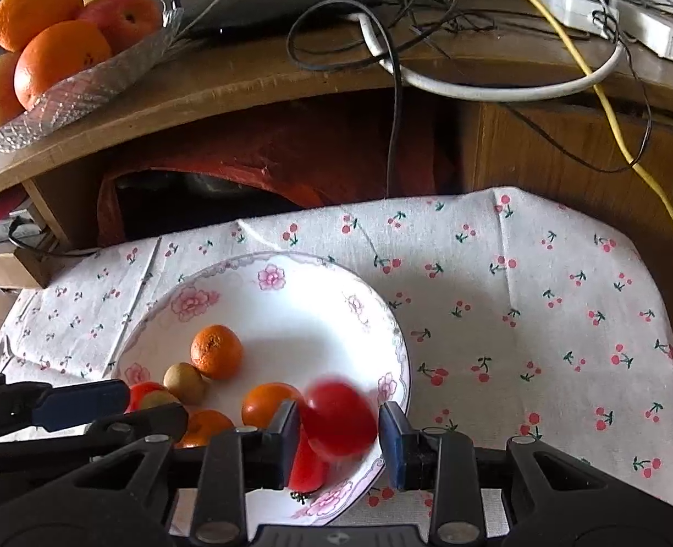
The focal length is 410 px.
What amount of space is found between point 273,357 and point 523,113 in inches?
8.88

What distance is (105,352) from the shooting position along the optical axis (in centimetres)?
28.5

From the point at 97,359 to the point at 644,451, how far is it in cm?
38.5

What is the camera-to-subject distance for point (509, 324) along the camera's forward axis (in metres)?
0.24

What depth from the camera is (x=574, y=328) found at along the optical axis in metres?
0.23

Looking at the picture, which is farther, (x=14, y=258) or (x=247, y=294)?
(x=14, y=258)

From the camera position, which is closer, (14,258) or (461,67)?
(461,67)

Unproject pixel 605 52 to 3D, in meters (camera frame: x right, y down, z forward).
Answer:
(0.222, -0.193, 0.251)

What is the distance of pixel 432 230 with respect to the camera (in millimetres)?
278

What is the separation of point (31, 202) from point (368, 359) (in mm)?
392

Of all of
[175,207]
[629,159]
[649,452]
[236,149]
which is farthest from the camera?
[175,207]

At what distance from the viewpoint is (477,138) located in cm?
27.6

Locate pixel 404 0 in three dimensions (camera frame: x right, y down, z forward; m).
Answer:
(0.057, -0.238, 0.294)

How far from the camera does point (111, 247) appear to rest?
1.202 ft

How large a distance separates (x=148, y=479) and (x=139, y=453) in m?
0.01

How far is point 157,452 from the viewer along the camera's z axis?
0.08m

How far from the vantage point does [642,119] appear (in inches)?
8.45

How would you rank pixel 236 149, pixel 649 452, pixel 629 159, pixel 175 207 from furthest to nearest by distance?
pixel 175 207 → pixel 236 149 → pixel 629 159 → pixel 649 452

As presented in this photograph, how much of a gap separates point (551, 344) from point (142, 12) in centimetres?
41.1

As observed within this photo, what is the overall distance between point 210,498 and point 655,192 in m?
0.33

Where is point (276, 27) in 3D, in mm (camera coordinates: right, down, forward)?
(-52, -219, 313)

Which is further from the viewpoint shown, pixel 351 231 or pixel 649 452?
pixel 351 231

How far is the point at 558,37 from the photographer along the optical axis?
0.26 metres
